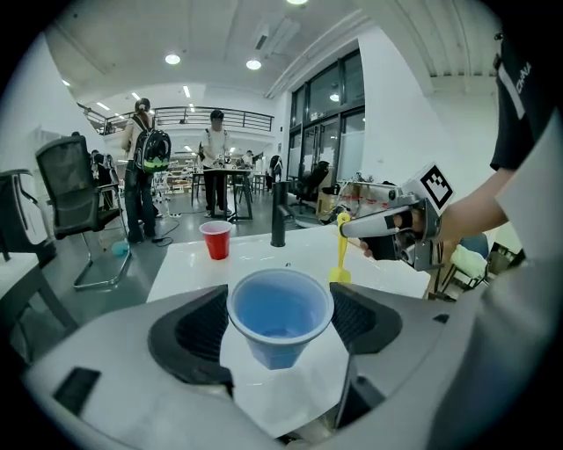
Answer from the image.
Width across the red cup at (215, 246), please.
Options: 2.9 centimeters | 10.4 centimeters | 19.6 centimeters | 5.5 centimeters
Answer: 5.5 centimeters
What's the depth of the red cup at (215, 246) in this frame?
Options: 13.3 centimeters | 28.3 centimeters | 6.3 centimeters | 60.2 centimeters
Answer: 28.3 centimeters
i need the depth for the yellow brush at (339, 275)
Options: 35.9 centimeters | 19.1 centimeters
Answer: 19.1 centimeters
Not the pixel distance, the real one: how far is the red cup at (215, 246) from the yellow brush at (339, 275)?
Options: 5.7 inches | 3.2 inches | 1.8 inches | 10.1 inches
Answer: 10.1 inches
